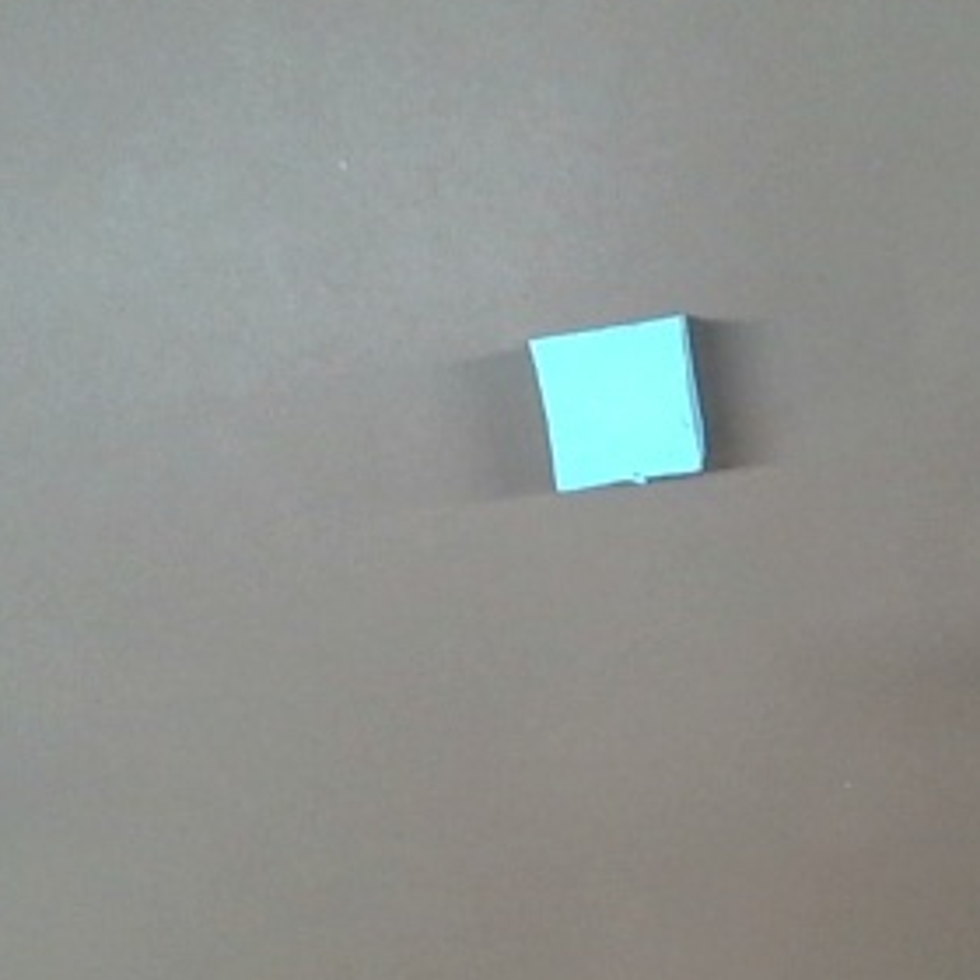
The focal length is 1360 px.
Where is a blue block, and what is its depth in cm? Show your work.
Location: (617, 386)
Opposite edges: (608, 325), (631, 481)
Size in pixels = sqrt((631 - 608)^2 + (481 - 325)^2) = 158 px
Physical size: about 6.2 cm
Distance = focal length * physical size / size in pixels = 1360 * 6.2 / 158 = 53.4 cm
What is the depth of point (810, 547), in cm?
59.3
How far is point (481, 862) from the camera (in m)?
0.640
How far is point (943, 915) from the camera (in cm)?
63.2
